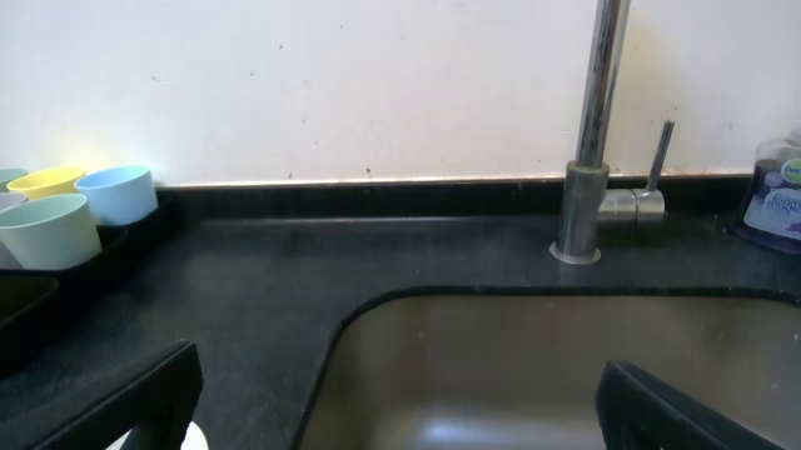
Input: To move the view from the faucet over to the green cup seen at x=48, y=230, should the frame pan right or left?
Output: left
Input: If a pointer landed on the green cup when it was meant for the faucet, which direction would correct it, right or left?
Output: right
